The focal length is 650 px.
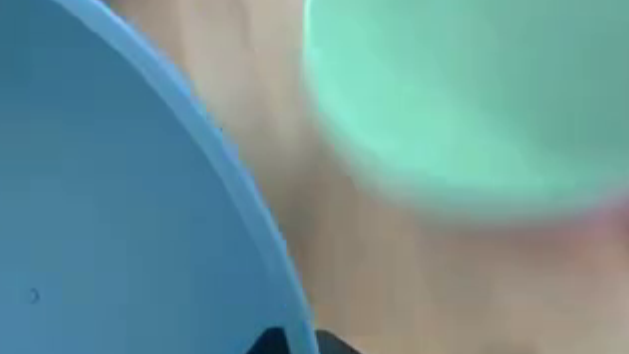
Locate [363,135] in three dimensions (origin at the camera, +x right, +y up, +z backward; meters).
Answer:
(0.016, 0.013, -0.220)

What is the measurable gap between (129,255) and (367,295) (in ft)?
0.66

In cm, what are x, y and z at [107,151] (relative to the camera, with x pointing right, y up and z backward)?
(-3.4, 0.4, -10.6)

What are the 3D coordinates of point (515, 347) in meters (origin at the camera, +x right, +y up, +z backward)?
(0.080, -0.068, -0.263)

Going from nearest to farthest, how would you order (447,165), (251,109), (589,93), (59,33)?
(59,33) < (447,165) < (589,93) < (251,109)

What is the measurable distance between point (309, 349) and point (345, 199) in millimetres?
236

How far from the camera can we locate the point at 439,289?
28.6 centimetres

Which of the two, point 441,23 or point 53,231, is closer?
point 53,231

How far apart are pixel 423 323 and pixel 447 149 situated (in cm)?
8.9

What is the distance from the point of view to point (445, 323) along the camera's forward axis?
11.03 inches

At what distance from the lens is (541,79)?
25.4cm

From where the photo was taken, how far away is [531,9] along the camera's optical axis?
0.26m

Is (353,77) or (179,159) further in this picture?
(353,77)

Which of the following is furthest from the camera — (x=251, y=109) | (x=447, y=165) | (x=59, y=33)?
(x=251, y=109)

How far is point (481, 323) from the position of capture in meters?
0.27

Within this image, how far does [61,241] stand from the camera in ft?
0.38

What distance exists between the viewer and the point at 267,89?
366mm

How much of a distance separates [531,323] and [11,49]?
8.83 inches

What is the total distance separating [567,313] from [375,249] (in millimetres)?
87

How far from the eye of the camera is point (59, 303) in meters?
0.12

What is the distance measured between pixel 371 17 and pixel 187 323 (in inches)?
6.38

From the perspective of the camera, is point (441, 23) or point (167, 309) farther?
point (441, 23)

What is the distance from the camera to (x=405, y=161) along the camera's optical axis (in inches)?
8.61
